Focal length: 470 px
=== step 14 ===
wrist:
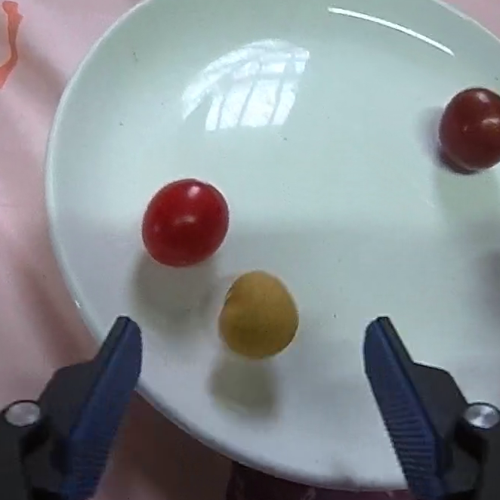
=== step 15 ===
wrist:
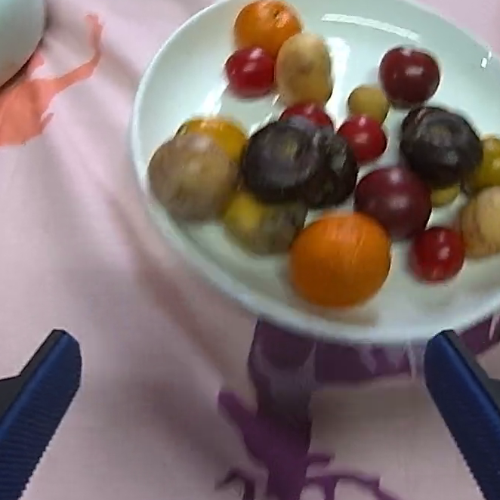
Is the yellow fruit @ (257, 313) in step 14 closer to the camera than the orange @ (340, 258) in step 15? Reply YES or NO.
YES.

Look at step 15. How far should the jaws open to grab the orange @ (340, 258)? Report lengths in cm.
4.7

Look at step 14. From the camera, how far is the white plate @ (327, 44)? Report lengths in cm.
23.8

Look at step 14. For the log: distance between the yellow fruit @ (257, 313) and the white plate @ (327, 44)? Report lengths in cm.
16.1

